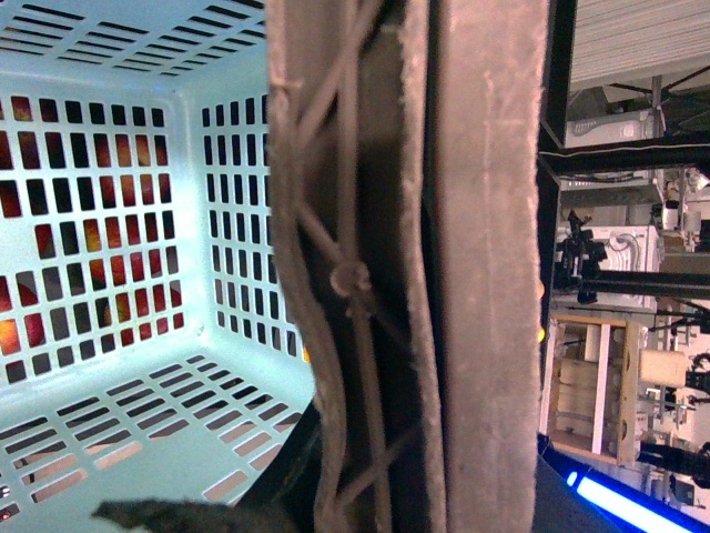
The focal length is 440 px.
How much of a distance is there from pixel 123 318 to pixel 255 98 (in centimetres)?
18.3

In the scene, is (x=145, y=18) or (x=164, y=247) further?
(x=164, y=247)

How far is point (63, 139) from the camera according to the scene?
0.266 meters

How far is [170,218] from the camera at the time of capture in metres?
0.329

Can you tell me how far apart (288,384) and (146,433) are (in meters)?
0.093

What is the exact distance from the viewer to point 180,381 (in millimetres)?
314

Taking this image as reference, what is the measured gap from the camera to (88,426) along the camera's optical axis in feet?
0.874

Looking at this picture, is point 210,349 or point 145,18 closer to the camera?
point 145,18

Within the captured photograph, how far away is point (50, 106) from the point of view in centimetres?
25.8

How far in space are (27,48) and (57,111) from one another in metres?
0.039

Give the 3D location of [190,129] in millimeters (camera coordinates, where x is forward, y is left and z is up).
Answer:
(320, 119, 104)

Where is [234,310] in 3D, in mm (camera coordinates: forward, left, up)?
(347, 94, -29)

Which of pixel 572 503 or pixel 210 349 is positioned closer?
pixel 572 503

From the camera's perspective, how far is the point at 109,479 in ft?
0.757

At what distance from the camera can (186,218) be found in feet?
1.106

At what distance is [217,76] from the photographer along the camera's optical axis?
11.23 inches

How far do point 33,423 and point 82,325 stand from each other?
65mm

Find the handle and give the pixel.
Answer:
(488,222)
